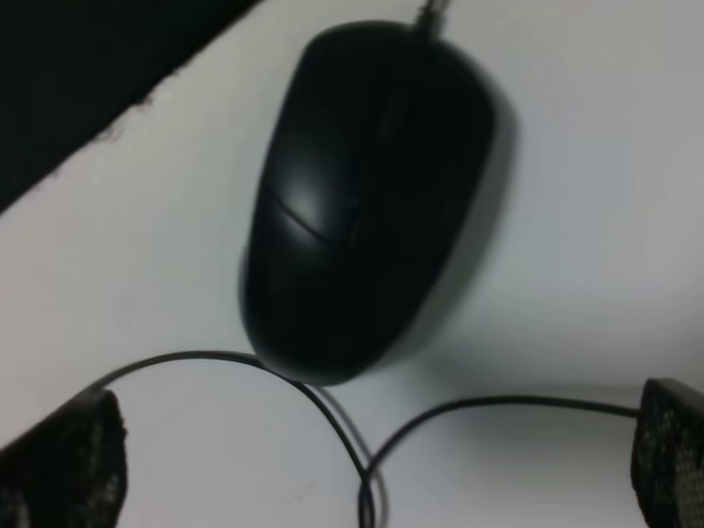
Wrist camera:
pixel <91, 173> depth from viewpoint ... 0.216 m
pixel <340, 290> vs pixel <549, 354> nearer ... Pixel <340, 290>
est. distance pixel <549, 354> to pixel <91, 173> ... 0.160 m
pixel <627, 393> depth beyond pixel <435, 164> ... 0.047 m
